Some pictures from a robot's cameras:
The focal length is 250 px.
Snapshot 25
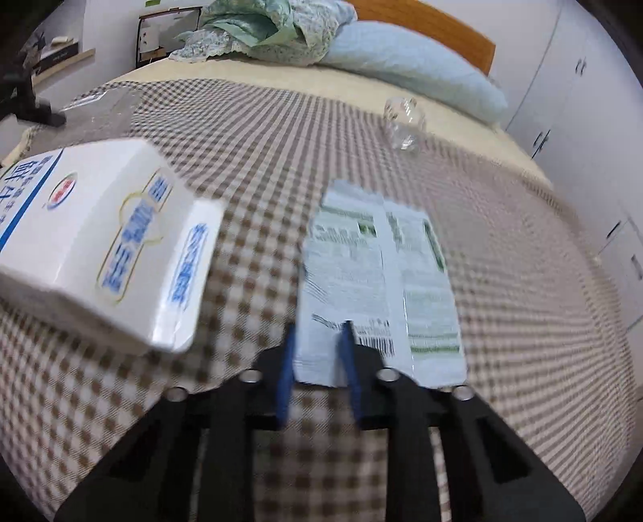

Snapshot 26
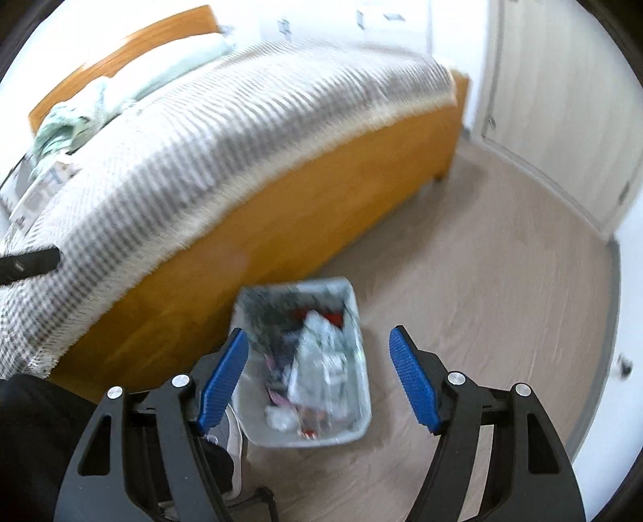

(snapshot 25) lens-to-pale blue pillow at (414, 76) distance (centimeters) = 66.0
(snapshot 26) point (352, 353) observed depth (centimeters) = 37.1
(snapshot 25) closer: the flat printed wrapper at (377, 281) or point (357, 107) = flat printed wrapper at (377, 281)
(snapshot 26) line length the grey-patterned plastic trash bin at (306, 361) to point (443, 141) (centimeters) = 71.4
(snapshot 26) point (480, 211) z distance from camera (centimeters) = 72.5
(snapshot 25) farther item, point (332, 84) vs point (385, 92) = point (385, 92)
